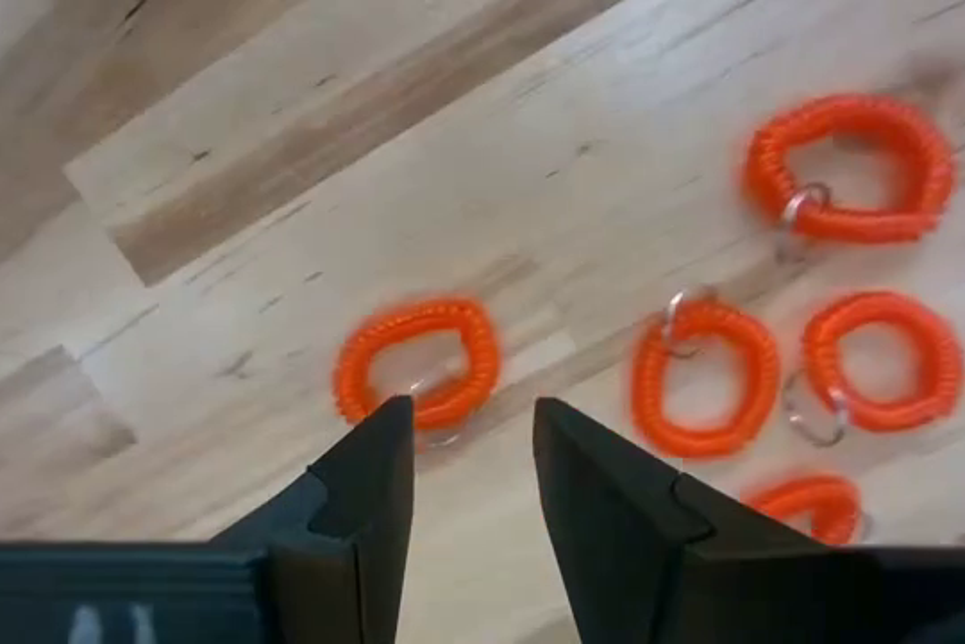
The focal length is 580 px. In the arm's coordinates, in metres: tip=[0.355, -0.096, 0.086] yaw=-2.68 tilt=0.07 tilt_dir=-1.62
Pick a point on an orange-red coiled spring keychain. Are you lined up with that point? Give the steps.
Orange-red coiled spring keychain: pixel (880, 306)
Spot straight below the gripper: (452, 315)
Error right in the picture: about 0.133 m
Error up in the picture: about 0.005 m
Picture right, in the arm's axes = (cos(yaw), sin(yaw)) = (cos(-2.68), sin(-2.68)) = (-0.895, -0.445)
Picture up, in the arm's axes = (-sin(yaw), cos(yaw)) = (0.445, -0.895)
Move = error right * picture right + error up * picture up = 0.133 * (-0.895, -0.445) + 0.005 * (0.445, -0.895) = (-0.117, -0.064) m
New position = tip + move = (0.355, -0.096) + (-0.117, -0.064) = (0.238, -0.160) m
Distance to move = sqrt((-0.117)^2 + (-0.064)^2) = 0.133 m
Lined up (within 0.02 m)? 0.133 >= 0.02, so no
